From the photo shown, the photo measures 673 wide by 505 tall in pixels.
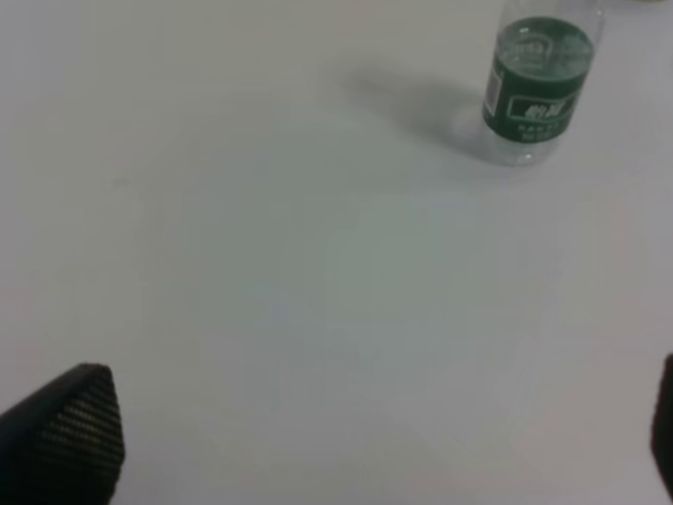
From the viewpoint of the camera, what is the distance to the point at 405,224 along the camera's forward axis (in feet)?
1.434

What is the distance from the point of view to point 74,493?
0.108m

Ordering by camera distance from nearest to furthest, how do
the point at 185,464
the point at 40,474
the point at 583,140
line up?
the point at 40,474, the point at 185,464, the point at 583,140

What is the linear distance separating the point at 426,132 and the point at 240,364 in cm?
22.3

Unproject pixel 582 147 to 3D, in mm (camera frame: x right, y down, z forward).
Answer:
(178, -76, 474)

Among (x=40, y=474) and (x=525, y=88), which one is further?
(x=525, y=88)

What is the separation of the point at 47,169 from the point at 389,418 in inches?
11.79

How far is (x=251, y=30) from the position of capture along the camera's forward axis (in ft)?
1.841

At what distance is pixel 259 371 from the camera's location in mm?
379

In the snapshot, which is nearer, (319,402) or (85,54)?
(319,402)

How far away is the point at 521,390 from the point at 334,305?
0.395 ft

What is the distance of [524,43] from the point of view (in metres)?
0.384

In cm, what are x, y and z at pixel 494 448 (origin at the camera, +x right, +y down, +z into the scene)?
(8.4, 10.5, 34.8)

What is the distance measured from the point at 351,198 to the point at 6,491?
0.372 metres

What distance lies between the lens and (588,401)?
0.362 m

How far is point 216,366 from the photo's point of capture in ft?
1.249

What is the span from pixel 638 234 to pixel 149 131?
351mm

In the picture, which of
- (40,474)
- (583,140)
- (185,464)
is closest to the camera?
(40,474)

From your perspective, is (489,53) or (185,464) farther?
(489,53)

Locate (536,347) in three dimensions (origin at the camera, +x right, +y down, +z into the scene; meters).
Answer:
(0.117, 0.056, 0.382)

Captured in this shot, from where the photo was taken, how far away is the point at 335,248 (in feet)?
1.403

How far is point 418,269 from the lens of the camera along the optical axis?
41.6 cm

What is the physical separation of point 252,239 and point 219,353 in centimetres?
8.4
